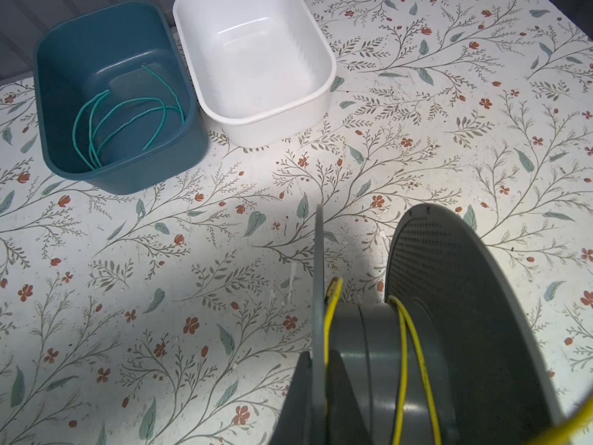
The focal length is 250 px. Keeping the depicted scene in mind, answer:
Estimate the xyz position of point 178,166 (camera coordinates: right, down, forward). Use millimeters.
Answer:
(-142, -63, 319)

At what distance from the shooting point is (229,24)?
401mm

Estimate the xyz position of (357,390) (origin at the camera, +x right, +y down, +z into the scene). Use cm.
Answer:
(2.8, 7.0, 10.9)

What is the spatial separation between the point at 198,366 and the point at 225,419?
53 millimetres

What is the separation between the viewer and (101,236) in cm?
32.3

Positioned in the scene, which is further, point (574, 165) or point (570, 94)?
point (570, 94)

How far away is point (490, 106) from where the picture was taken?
31.9cm

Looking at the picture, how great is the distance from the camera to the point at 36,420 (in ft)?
0.867

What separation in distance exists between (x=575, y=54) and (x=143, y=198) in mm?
636

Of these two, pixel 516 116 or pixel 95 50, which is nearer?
pixel 516 116

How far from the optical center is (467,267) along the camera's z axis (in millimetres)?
100

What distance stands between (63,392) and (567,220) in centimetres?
56.5

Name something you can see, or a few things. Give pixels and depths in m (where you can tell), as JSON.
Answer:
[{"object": "teal bin", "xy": [123, 181], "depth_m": 0.299}, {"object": "grey spool", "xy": [462, 308]}, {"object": "teal cable", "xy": [131, 119]}, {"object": "yellow cable", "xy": [404, 347]}]

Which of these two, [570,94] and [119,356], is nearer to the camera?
[119,356]

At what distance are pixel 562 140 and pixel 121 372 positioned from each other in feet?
1.874

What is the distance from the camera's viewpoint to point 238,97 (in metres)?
0.368

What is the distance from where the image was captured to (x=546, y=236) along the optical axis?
0.841 ft

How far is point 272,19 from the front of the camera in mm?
402
